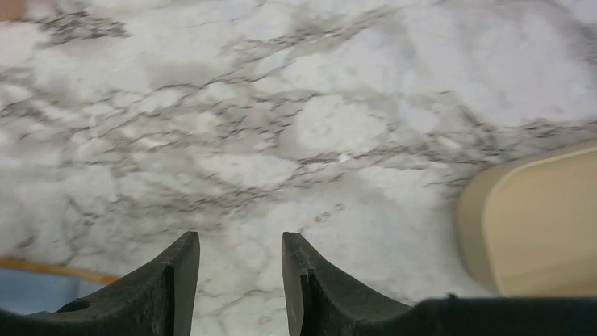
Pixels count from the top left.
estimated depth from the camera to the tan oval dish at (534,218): 0.260 m
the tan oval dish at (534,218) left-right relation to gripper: right
